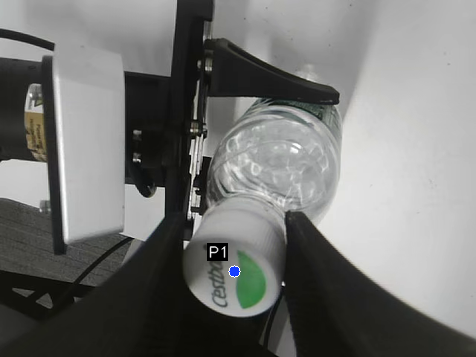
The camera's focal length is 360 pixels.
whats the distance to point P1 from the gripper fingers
1.4 centimeters.
